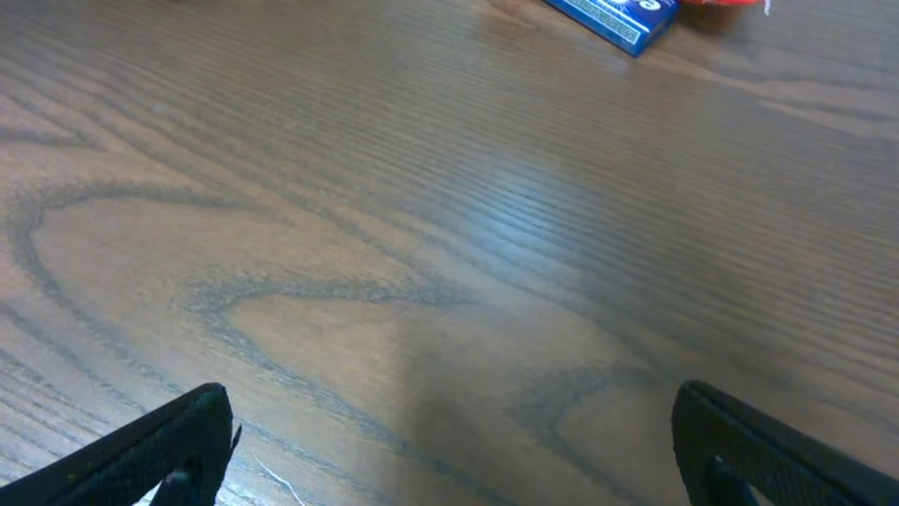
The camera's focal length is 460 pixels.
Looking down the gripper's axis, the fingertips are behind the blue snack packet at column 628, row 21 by 0.216 meters.
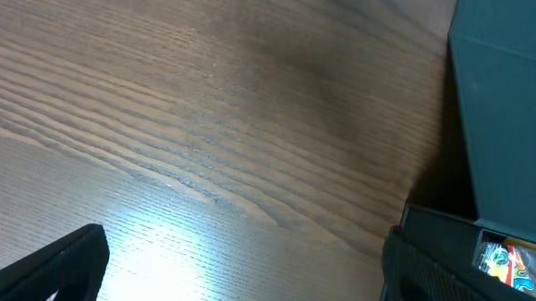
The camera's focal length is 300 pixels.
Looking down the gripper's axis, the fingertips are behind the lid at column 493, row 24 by 0.234 meters.
